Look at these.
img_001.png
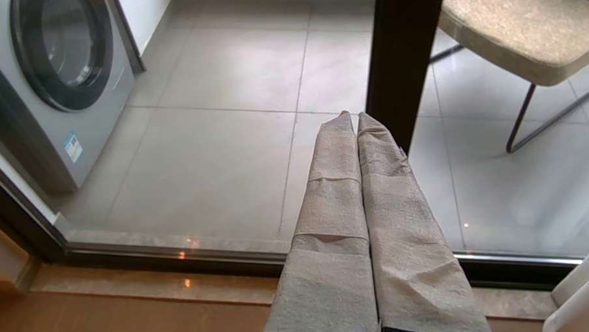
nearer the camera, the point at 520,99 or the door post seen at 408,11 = The door post seen at 408,11
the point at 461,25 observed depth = 135 centimetres
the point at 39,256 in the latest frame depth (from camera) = 127 centimetres
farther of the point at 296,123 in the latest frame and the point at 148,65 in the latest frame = The point at 148,65 in the latest frame
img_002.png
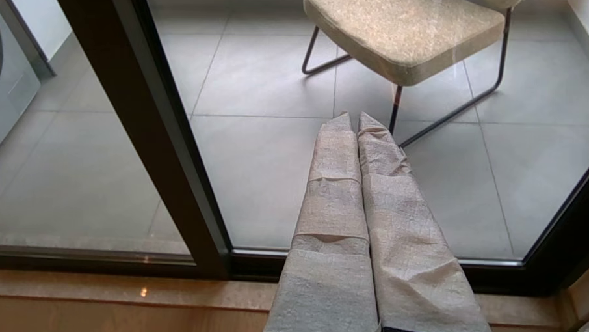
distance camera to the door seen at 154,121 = 78 centimetres
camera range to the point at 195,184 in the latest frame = 94 centimetres
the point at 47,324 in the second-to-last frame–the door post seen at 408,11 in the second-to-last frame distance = 122 centimetres
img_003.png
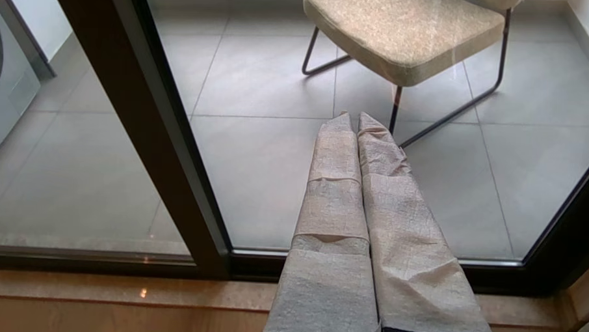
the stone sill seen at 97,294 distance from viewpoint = 125 centimetres
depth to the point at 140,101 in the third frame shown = 75 centimetres
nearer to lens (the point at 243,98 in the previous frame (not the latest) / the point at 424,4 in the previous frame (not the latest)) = The point at 424,4 in the previous frame (not the latest)
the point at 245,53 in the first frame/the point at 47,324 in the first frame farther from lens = The point at 245,53 in the first frame
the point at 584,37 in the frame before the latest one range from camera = 164 centimetres
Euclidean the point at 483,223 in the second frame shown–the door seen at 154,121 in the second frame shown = 97 centimetres
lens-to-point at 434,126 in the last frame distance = 150 centimetres
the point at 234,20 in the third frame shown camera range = 203 centimetres
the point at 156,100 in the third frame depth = 75 centimetres
